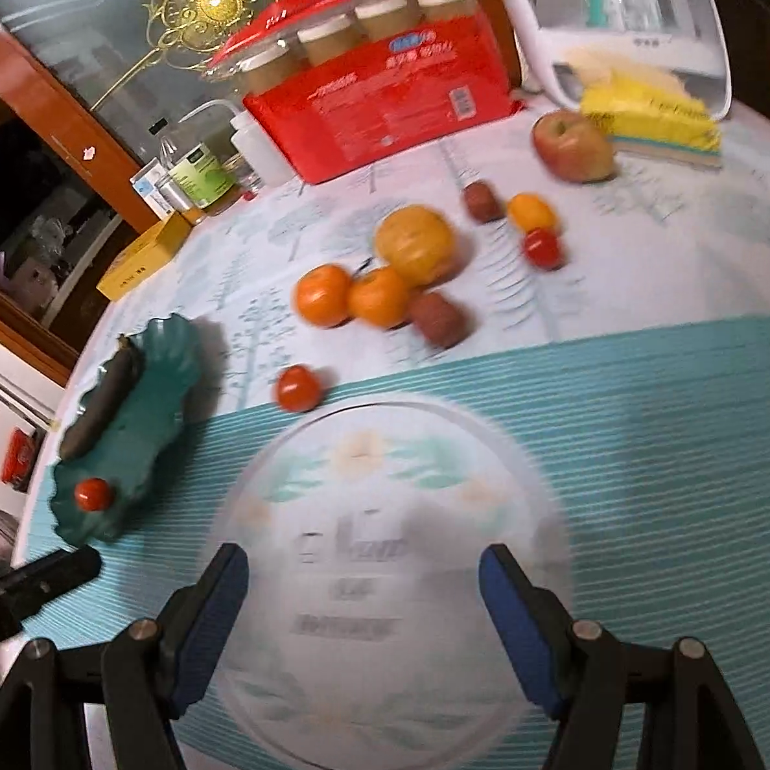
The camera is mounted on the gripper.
### If the right half of the photo were blacked out, could you still see the part of the white plate at [518, 477]?
No.

### Which way should I slide the crop box to centre the white plate at [518, 477], left or right?
Right.

